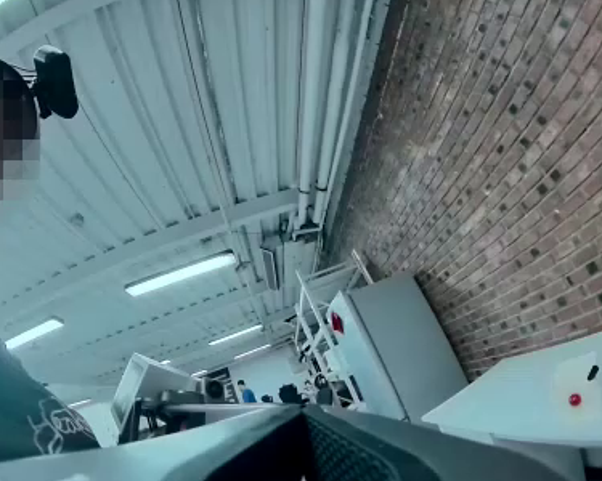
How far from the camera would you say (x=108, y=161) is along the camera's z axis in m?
1.601

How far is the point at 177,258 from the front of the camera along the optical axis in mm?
2759

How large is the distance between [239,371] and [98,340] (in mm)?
2649

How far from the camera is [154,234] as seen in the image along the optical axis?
7.583 ft

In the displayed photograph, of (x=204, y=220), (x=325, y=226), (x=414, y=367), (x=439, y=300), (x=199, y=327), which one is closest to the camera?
(x=414, y=367)

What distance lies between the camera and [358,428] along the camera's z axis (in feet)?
0.239

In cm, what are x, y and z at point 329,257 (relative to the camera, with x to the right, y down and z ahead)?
(39.4, 22.4, 328.3)

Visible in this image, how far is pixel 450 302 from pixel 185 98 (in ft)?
7.330

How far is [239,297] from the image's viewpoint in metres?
3.981

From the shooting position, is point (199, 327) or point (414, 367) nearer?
point (414, 367)

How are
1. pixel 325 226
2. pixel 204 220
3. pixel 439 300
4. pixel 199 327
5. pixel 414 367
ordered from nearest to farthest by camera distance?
pixel 414 367
pixel 439 300
pixel 204 220
pixel 325 226
pixel 199 327

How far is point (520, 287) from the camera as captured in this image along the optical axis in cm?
87.4

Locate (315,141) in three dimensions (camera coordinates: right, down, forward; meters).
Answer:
(0.105, -0.732, 1.775)

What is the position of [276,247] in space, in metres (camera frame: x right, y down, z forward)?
(-0.297, 0.085, 2.992)

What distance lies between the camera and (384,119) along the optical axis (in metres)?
1.530

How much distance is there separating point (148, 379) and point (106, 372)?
19.342 feet

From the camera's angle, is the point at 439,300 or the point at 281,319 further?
the point at 281,319

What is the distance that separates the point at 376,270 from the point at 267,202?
1.293 metres

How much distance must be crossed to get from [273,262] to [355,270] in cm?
124.4

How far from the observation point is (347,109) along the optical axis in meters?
1.590

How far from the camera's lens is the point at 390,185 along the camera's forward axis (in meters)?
1.673

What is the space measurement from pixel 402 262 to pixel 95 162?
2487mm

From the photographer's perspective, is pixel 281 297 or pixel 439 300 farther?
pixel 281 297
